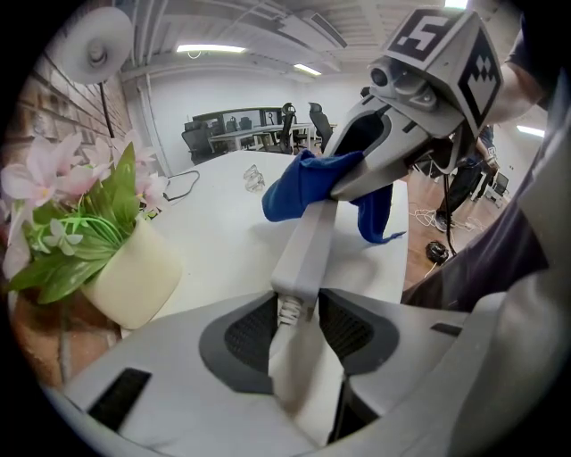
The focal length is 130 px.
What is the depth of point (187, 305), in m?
0.107
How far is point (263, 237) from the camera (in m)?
0.180
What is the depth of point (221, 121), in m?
2.688
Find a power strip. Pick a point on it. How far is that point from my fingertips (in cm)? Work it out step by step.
Where the fingertips would meet: at (305, 284), depth ≈ 11.0 cm
Power strip: at (309, 245), depth ≈ 10.6 cm
Ahead = object depth - fingertip depth = 10.6 - 11.0 = -0.4 cm
Right of the fingertips ≈ 0.3 cm
Down from the fingertips ≈ -3.5 cm
Total distance = √(ahead² + right² + down²) = √((-0.4)² + 0.3² + (-3.5)²) = 3.5 cm
